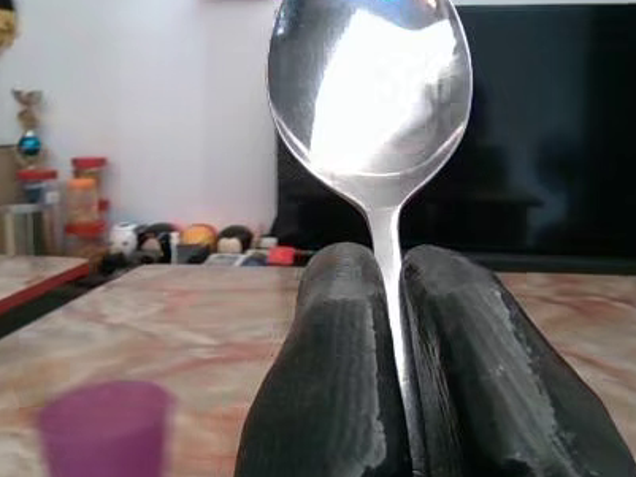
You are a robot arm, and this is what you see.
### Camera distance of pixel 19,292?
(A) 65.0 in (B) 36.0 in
B

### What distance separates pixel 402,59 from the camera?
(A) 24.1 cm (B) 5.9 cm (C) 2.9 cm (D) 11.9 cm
D

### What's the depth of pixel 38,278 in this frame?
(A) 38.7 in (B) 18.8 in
A

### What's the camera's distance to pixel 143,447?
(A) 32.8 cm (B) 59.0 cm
A

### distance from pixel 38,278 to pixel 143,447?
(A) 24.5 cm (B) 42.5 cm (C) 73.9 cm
C

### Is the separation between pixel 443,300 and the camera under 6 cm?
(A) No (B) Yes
A

